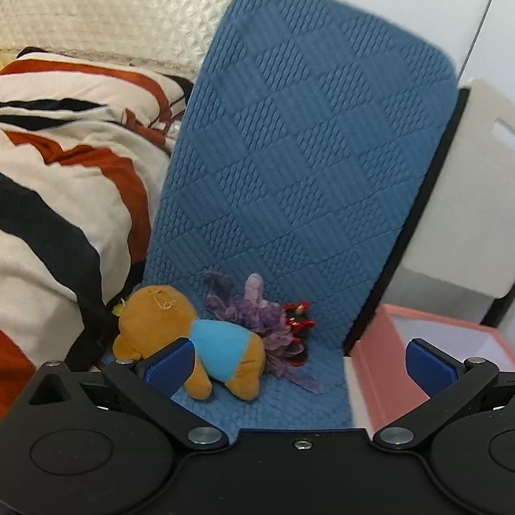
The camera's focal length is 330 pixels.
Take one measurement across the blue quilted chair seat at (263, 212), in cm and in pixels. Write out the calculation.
Actual size ≈ 36.3 cm
Endpoints: (166, 181), (389, 254)
Size in pixels = √((389 − 166)² + (254 − 181)²) = 235 px
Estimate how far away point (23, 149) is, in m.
0.379
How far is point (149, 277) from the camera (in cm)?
50.9
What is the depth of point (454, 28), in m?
0.922
